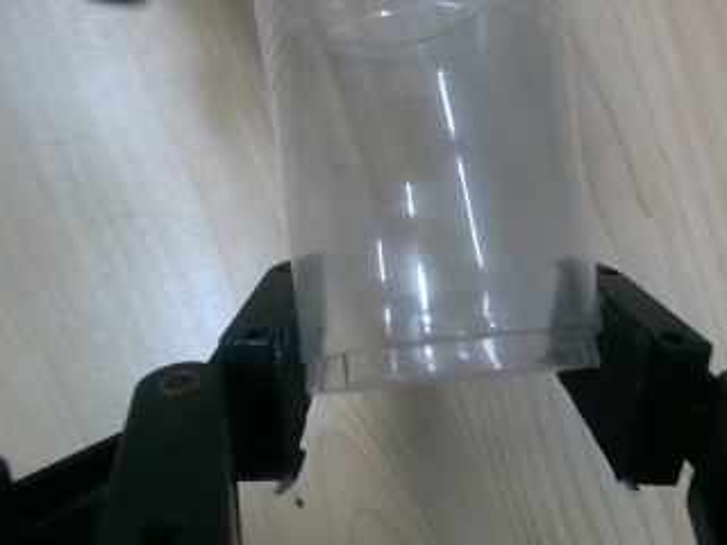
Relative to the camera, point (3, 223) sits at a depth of 15.6 cm.
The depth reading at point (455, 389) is 16.6 cm.
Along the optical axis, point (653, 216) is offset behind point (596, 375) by 8.1 cm.
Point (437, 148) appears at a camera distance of 7.2 cm.
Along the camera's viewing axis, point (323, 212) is 7.8 cm out.
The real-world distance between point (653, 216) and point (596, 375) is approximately 10.8 cm.
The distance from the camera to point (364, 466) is 16.5 cm.
